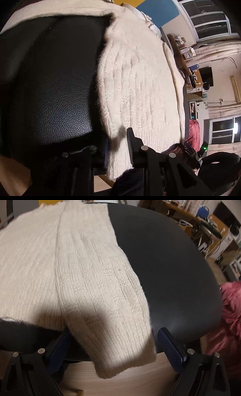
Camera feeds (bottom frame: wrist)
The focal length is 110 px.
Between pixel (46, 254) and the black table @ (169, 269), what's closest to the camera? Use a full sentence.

Measured from the camera, the closer of pixel (46, 254) and the black table @ (169, 269) is pixel (46, 254).

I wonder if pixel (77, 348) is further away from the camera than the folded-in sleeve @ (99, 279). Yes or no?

No.

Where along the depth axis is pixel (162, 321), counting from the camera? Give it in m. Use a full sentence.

Looking through the camera, pixel (162, 321) is about 0.154 metres away.

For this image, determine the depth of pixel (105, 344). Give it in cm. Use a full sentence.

The camera sees pixel (105, 344) at a depth of 10.4 centimetres.

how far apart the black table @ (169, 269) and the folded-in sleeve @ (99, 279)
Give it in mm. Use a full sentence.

The 3D distance between the black table @ (169, 269) and the folded-in sleeve @ (99, 279) comes to 159 millimetres.

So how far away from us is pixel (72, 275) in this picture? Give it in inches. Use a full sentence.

Pixel (72, 275) is at a depth of 5.0 inches.

